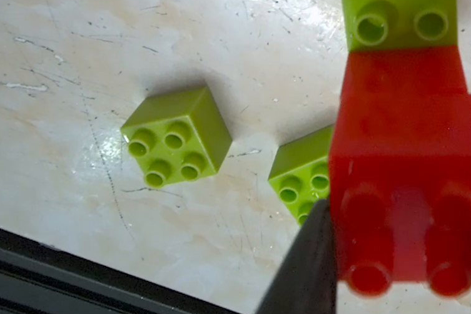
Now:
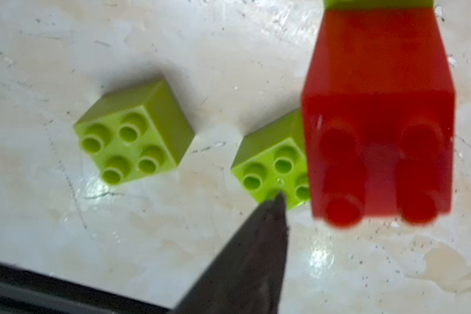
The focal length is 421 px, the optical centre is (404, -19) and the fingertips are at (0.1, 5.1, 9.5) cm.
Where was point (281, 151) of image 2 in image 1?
[318, 168]
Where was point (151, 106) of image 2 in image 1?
[195, 116]
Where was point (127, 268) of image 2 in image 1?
[159, 258]
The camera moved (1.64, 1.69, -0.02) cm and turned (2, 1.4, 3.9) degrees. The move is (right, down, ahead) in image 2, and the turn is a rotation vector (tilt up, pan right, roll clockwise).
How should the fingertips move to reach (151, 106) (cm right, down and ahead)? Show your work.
In image 1: (195, 116)
Lens distortion: small
Corrected for the turn = (195, 116) rotated by (-2, -1.4, -3.9) degrees = (190, 149)
Disparity in y = 149 - 106 = 43 px
Pixels from centre = 149 - (-19) = 168 px
Depth = (focal length * move down - pixels from centre * move ahead) / disparity = (421 * 1.69 - 168 * (-0.02)) / 43 = (711.49 - (-3.36)) / 43 = 714.85 / 43 = 16.6 cm
Right of the camera ≈ -10.0 cm
Down from the camera ≈ 4.6 cm
Offset = (right, down, depth) - fingertips = (-10.0, 4.6, 16.6) - (0.1, 5.1, 9.5) = (-10.1, -0.5, 7.1) cm
Between the fingers? no
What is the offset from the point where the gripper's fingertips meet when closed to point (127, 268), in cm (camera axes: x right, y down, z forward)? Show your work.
In image 1: (159, 258)
Lens distortion: small
Corrected for the turn = (159, 258) rotated by (-2, -1.4, -3.9) degrees = (159, 301)
Disparity in y = 301 - 268 = 33 px
Pixels from centre = 301 - (-19) = 320 px
Depth = (focal length * move down - pixels from centre * move ahead) / disparity = (421 * 1.69 - 320 * (-0.02)) / 33 = (711.49 - (-6.4)) / 33 = 717.89 / 33 = 21.8 cm
Right of the camera ≈ -14.4 cm
Down from the camera ≈ 14.0 cm
Offset = (right, down, depth) - fingertips = (-14.4, 14.0, 21.8) - (0.1, 5.1, 9.5) = (-14.5, 8.9, 12.3) cm
Between the fingers? no
